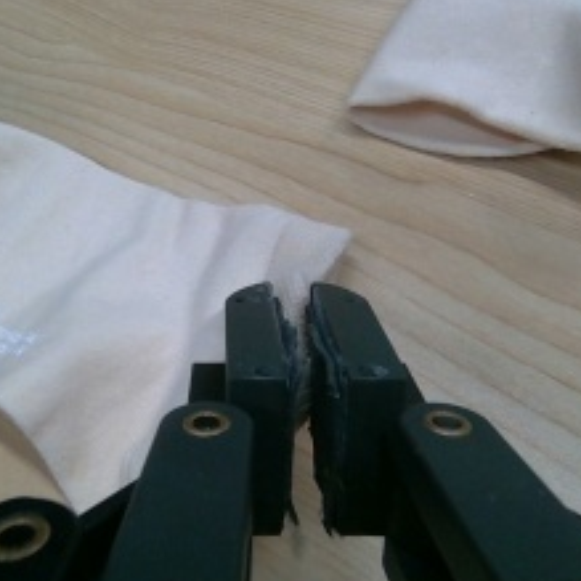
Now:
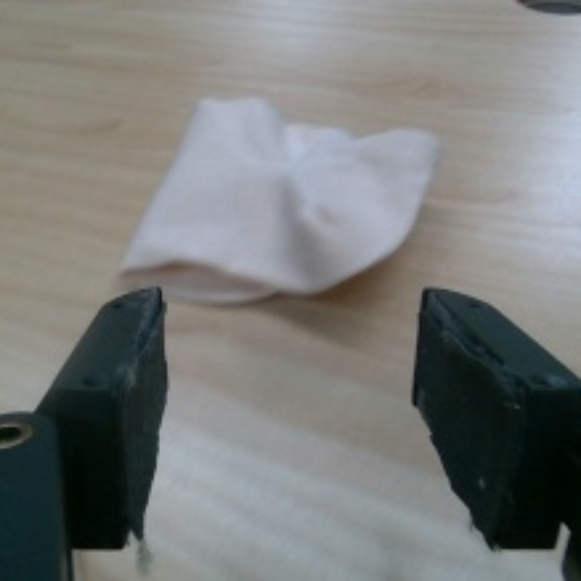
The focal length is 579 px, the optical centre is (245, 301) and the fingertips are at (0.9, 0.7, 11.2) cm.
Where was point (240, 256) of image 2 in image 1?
[504, 101]
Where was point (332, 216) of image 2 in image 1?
out of view
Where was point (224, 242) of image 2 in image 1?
[485, 83]
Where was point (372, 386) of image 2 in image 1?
out of view
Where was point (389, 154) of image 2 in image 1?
out of view
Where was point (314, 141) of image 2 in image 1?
out of view
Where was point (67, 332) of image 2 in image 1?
[276, 169]
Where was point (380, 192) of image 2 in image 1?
out of view
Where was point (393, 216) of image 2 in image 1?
out of view
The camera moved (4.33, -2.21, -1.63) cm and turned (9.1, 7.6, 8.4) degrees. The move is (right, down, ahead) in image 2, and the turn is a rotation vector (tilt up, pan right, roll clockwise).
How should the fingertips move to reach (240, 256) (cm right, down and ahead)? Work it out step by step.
In image 1: (504, 101)
Lens distortion: small
With the camera's turn undone = (504, 101) rotated by (-9.1, -7.6, -8.4) degrees = (385, 179)
Disparity in x = 385 - 240 = 145 px
Pixels from centre = 385 - 245 = 140 px
Depth = (focal length * move right - pixels from centre * move ahead) / disparity = (579 * 4.33 - 140 * (-1.63)) / 145 = (2507.07 - (-228.2)) / 145 = 2735.27 / 145 = 18.9 cm
Right of the camera = (x - centre x) * depth / focal length = (240 - 245) * 18.9 / 579 = -0.2 cm
Down from the camera = (y - centre y) * depth / focal length = (256 - 301) * 18.9 / 579 = -1.5 cm
Offset = (right, down, depth) - fingertips = (-0.2, -1.5, 18.9) - (0.9, 0.7, 11.2) = (-1.1, -2.2, 7.7) cm
Would closing now pinch that exact spot? no
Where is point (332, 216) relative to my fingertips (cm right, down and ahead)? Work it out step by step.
In image 1: out of view, so can't triangulate
Estimated depth: about 17.3 cm
Right of the camera = (x - centre x) * depth / focal length = (332 - 245) * 17.3 / 579 = 2.6 cm
Down from the camera = (y - centre y) * depth / focal length = (216 - 301) * 17.3 / 579 = -2.5 cm
Offset = (right, down, depth) - fingertips = (2.6, -2.5, 17.3) - (0.9, 0.7, 11.2) = (1.7, -3.2, 6.1) cm
Would closing now pinch that exact spot? no
